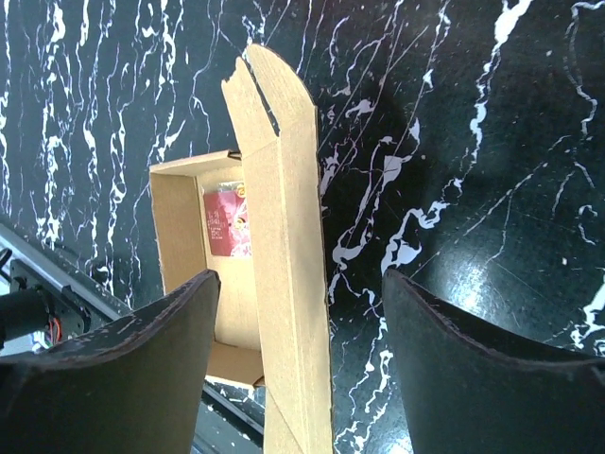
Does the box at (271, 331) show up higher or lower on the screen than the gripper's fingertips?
lower
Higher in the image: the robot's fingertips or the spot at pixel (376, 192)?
the spot at pixel (376, 192)
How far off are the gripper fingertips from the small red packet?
206 millimeters
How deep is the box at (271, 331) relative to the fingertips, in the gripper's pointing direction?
21 millimeters
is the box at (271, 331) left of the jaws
yep
